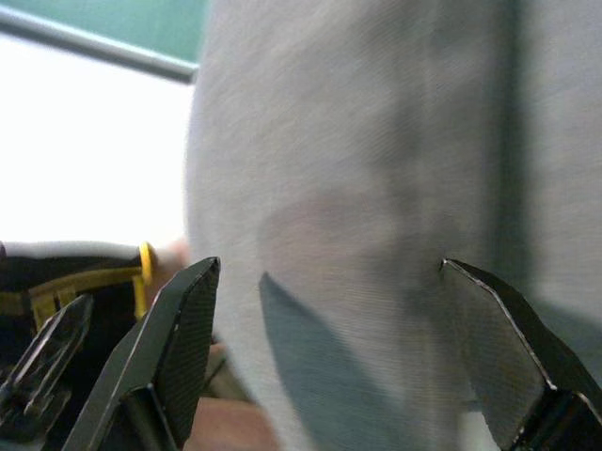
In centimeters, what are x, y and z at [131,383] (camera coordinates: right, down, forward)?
(-3.0, 2.8, 6.6)

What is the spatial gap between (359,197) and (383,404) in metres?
0.056

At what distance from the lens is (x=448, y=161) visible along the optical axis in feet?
0.339

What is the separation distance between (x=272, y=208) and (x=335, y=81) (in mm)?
44

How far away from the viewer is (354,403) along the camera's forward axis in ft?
0.343

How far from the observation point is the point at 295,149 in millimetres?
120

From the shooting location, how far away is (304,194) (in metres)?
0.115

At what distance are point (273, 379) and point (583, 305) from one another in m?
0.093

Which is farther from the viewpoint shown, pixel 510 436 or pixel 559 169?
pixel 559 169

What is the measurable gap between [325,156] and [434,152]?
0.030m

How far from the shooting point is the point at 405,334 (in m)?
0.101

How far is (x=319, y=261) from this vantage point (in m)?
0.113

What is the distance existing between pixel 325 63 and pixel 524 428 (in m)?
0.100

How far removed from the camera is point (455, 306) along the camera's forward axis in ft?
0.319

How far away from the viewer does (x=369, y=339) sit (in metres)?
0.103

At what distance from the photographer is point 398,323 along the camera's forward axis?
4.00 inches

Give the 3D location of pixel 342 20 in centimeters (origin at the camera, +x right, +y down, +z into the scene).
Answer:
(1.2, -5.6, 10.6)

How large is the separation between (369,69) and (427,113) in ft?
0.065

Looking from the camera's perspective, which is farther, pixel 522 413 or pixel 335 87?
pixel 335 87

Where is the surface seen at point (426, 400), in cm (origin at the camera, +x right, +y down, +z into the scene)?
(3.3, 4.8, 10.1)
